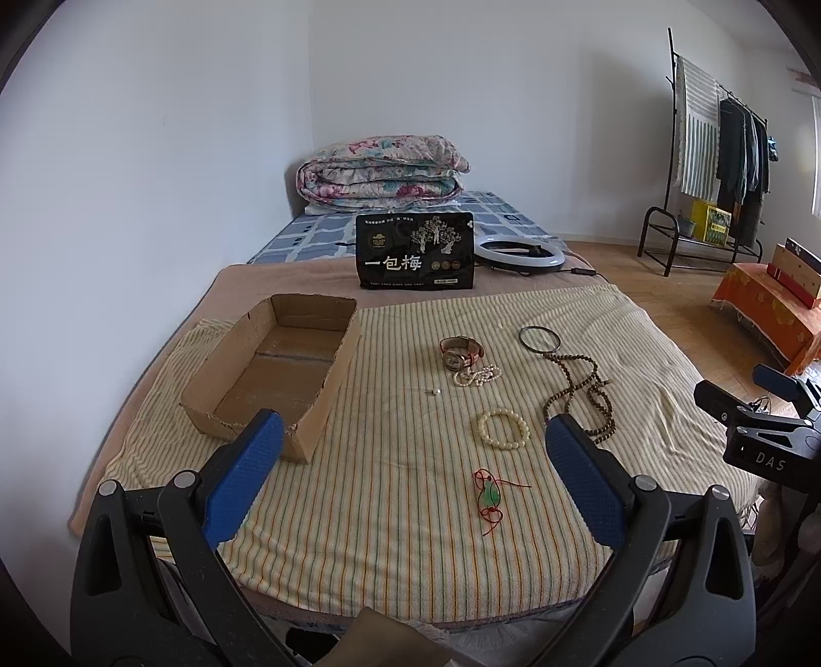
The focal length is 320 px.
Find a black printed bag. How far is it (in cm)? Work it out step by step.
Position in the image: (415, 251)
Endpoints: (355, 251), (474, 251)
Apparent span = 474 − 355 = 119 px
Real span ≈ 23.5 cm
Distance from the camera = focal length × real span / apparent span = 320 × 23.5 / 119 = 63.2 cm
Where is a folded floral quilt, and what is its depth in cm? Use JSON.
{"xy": [382, 172], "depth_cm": 122.4}
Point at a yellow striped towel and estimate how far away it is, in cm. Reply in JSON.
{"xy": [359, 513], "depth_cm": 26.2}
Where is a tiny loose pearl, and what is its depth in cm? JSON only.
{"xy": [436, 391], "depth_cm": 39.1}
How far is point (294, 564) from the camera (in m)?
0.209
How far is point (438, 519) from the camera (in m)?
0.255
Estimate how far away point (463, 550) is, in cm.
22.6
